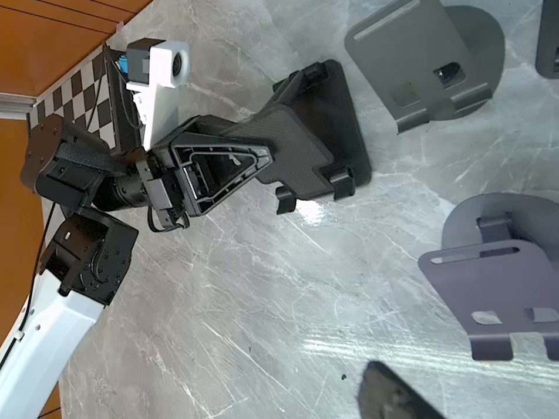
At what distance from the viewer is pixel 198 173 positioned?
325 millimetres

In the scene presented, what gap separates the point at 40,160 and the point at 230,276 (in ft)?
0.825

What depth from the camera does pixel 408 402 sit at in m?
0.092

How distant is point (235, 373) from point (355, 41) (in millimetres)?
365

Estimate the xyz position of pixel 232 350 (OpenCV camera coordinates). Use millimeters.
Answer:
(-60, 153, 488)

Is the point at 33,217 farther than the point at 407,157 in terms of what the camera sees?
Yes

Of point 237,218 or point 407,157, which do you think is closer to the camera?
point 407,157

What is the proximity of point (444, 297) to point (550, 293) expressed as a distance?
0.163 ft

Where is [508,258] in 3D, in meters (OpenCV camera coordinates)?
(0.117, 0.022, 0.261)

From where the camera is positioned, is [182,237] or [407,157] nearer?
[407,157]

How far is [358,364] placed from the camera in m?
0.408

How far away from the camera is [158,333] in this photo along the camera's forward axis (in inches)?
22.07

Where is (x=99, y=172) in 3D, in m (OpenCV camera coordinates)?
(-0.168, -0.031, 0.343)

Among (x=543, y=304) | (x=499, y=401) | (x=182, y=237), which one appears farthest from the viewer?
(x=182, y=237)

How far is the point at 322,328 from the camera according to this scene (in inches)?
16.66

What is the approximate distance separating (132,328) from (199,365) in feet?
0.461

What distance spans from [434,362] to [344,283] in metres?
0.084

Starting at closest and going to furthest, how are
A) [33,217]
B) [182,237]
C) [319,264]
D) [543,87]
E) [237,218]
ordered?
1. [543,87]
2. [319,264]
3. [237,218]
4. [182,237]
5. [33,217]

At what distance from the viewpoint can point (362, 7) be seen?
37.3cm

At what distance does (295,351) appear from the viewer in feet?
1.453

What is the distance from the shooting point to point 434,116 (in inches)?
12.87

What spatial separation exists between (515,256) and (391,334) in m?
0.156

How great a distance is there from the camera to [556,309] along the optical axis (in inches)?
11.12
